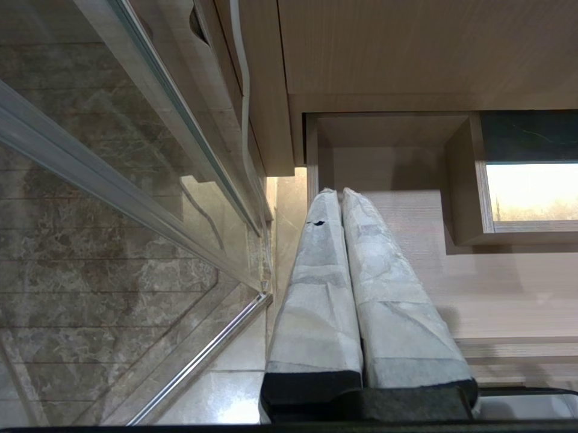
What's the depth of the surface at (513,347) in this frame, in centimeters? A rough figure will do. About 54 cm.
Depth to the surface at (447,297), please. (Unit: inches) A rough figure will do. The camera is 26 in from the surface at (447,297).
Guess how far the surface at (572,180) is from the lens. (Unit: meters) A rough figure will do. About 0.74 m.
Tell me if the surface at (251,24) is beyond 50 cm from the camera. no
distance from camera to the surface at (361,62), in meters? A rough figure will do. Its depth is about 0.45 m.
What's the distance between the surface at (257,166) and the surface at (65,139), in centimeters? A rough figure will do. Roughly 48 cm.
